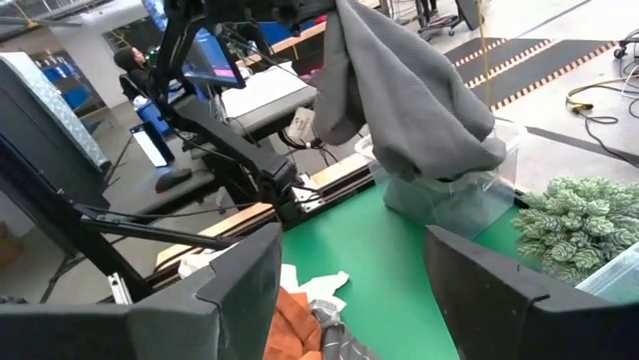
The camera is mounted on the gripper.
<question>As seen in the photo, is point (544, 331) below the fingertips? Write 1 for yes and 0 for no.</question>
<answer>1</answer>
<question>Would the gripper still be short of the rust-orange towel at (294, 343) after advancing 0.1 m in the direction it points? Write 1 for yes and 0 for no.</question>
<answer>1</answer>
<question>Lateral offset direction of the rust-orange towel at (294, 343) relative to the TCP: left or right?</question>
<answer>left</answer>
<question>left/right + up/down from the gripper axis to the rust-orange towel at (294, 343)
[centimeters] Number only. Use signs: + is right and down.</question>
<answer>(-5.1, 30.9)</answer>
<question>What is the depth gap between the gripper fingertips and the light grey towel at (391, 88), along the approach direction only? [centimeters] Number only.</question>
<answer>36.3</answer>
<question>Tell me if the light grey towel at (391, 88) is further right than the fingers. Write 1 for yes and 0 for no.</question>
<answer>1</answer>
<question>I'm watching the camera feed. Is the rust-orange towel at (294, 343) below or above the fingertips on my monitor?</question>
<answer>below</answer>
